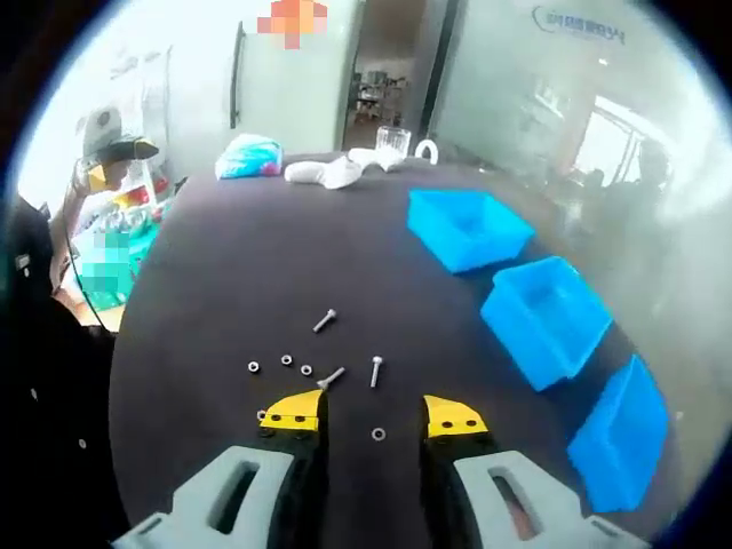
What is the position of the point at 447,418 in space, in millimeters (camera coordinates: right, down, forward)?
(27, 53, 82)

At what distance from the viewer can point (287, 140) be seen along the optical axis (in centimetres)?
131.8

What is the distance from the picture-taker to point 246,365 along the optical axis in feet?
0.528

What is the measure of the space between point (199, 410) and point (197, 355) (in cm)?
4.9

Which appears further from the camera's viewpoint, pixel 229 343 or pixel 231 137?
pixel 231 137

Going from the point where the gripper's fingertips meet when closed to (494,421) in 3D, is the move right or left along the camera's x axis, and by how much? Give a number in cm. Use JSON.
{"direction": "right", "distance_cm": 8.3}

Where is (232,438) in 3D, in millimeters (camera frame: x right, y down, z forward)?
(-101, 109, 118)

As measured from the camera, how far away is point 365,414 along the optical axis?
15.3 cm

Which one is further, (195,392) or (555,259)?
(555,259)

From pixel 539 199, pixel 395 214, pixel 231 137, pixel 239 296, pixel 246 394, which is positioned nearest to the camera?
pixel 246 394

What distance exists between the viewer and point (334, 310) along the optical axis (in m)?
0.215

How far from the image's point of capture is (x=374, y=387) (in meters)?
0.169

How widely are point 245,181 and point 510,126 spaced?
59.1 centimetres

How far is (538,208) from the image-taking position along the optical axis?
1.756 feet

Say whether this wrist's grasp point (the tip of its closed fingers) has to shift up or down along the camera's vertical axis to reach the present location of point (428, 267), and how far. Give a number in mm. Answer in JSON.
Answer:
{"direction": "up", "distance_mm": 72}

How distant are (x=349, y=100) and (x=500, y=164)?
125.8 cm

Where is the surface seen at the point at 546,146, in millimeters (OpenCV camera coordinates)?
(360, -291, 369)

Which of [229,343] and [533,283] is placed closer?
[229,343]

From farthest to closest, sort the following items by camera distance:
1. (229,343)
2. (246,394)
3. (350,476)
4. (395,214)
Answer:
(395,214), (229,343), (246,394), (350,476)

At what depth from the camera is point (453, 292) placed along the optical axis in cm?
25.7

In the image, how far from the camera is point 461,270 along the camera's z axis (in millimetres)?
279

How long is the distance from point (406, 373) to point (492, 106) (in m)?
0.629

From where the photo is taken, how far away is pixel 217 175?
1.229ft

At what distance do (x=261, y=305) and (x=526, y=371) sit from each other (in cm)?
25.6

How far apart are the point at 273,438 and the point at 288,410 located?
0.062 ft

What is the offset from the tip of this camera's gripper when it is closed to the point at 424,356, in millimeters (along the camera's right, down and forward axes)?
(27, 8, 68)

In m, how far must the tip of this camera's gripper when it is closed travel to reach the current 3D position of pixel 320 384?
0.066
